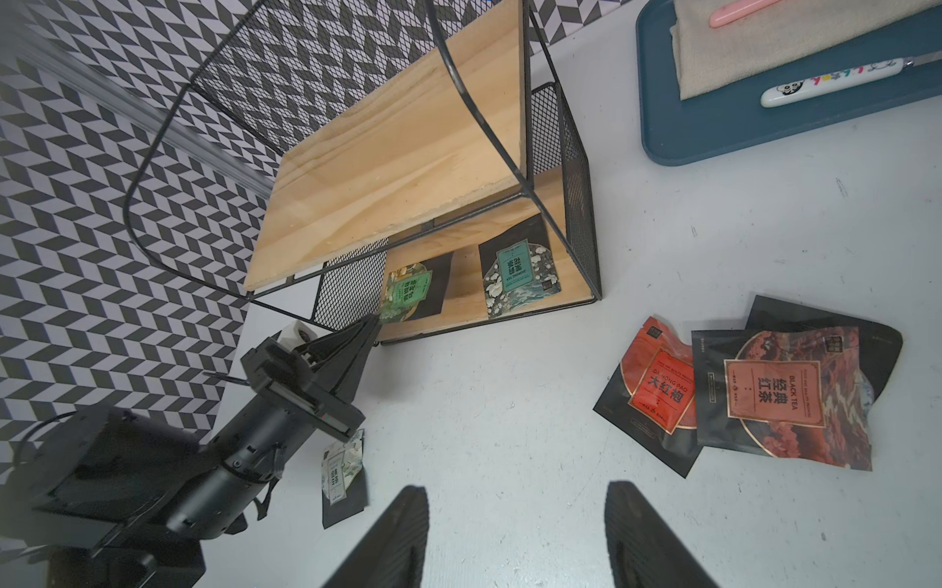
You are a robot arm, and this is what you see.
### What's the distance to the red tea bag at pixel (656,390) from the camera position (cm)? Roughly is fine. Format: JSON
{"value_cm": 25}

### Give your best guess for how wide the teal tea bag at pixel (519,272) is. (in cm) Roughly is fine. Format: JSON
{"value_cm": 8}

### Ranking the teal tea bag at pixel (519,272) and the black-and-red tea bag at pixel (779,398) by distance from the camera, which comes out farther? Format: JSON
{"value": "teal tea bag"}

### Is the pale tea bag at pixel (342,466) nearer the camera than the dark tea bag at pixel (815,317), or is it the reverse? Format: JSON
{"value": "dark tea bag"}

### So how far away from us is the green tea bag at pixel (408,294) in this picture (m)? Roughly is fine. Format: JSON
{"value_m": 0.40}

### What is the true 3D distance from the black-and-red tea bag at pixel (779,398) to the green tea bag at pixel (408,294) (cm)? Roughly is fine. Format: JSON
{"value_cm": 35}

